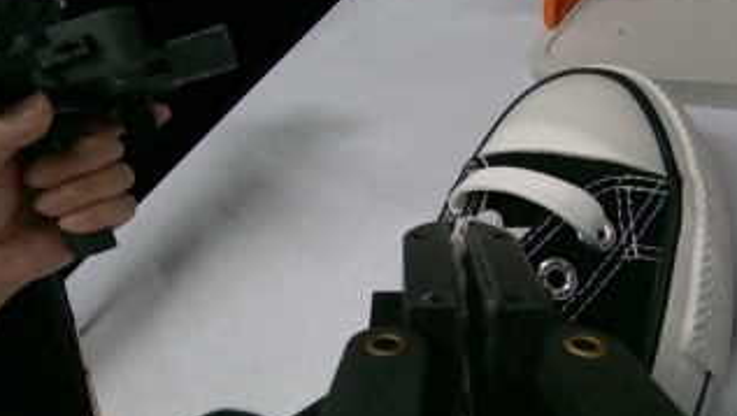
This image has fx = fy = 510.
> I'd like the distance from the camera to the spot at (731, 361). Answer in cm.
12.6 centimeters
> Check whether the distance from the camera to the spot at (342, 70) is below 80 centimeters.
yes
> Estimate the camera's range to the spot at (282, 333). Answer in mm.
246 millimeters
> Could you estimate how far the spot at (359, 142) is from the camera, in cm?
32.0 centimeters
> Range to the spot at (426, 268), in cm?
9.0 centimeters
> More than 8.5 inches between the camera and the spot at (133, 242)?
yes
